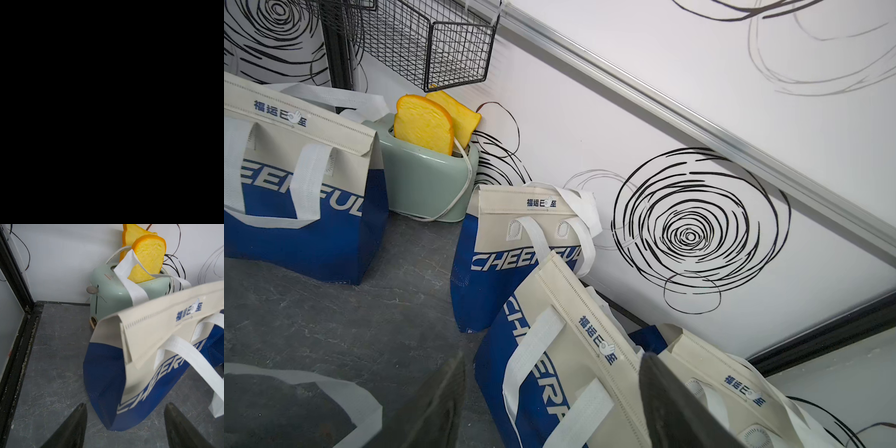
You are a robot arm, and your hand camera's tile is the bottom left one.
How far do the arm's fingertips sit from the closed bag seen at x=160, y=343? approx 5.5 cm
